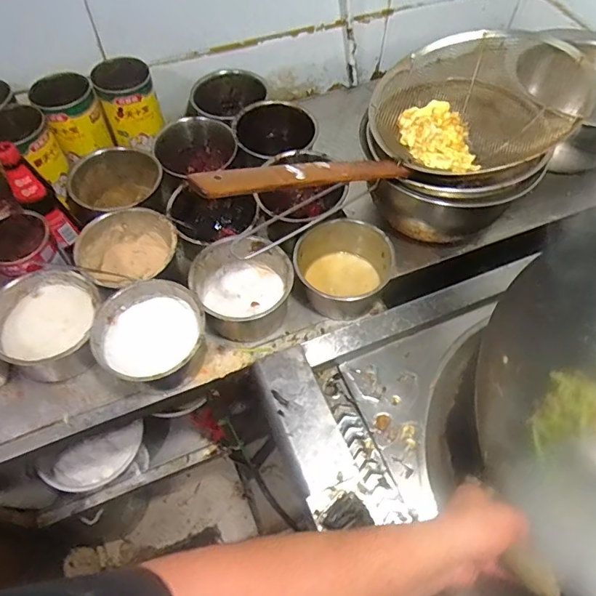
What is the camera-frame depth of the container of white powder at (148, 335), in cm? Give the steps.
Opposite edges: (90, 335), (205, 335)
True size parallel to the image plane ~ 17.0 cm
Size in pixels = 205 - 90 = 115 px
Focal length ~ 480 px
Distance = focal length * true size / size in pixels = 480 * 17.0 / 115 = 71.0 cm
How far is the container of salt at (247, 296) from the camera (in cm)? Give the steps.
Opposite edges: (187, 280), (294, 280)
True size parallel to the image plane ~ 17.0 cm
Size in pixels = 294 - 187 = 107 px
Distance = focal length * true size / size in pixels = 480 * 17.0 / 107 = 76.3 cm
